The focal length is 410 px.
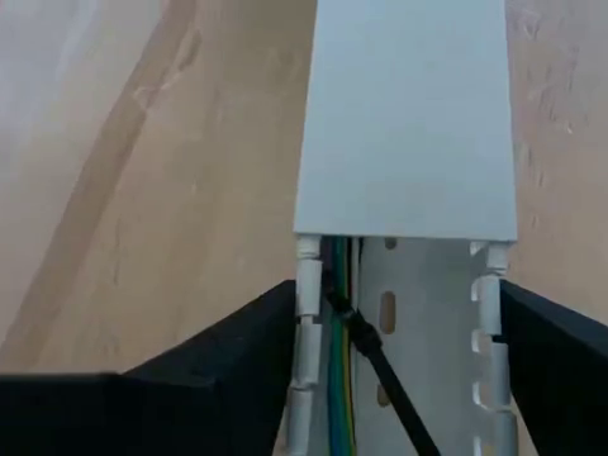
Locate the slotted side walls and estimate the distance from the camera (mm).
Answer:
[304,316], 98 mm

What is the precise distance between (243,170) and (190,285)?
0.046m

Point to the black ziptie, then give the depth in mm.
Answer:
[393, 385], 119 mm

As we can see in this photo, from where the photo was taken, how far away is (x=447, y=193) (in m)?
0.092

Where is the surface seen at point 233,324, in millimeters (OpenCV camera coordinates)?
(-13, 19, 80)

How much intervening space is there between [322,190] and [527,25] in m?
0.129

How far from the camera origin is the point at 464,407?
0.120 metres

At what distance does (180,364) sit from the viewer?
0.065 metres

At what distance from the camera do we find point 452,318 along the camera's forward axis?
12.8cm

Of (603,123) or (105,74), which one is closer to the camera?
(603,123)

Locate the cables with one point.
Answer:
(337, 379)

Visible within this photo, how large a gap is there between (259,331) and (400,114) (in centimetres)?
6.0

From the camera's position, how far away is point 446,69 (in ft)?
0.324

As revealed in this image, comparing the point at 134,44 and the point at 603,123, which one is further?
the point at 134,44

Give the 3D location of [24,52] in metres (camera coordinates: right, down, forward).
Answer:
(-0.118, -0.075, 0.188)

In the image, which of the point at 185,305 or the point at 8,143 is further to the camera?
the point at 8,143

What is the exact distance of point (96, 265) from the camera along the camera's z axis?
0.505 ft

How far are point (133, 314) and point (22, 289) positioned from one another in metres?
0.043

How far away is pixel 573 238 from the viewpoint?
0.131 metres

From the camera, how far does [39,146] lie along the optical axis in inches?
6.79
